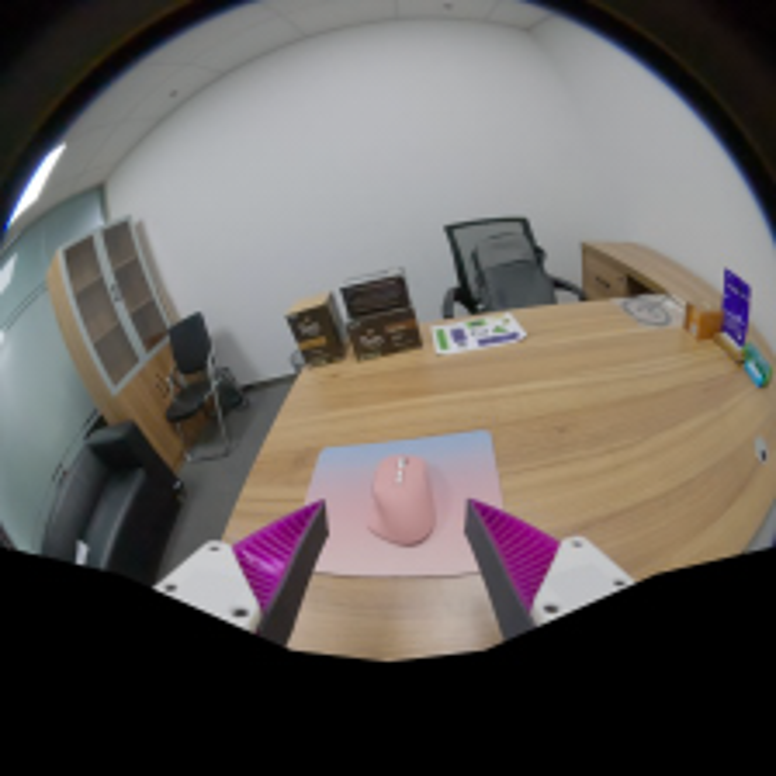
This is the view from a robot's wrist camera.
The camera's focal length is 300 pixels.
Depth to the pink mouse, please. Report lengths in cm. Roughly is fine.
31
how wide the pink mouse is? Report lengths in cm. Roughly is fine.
6
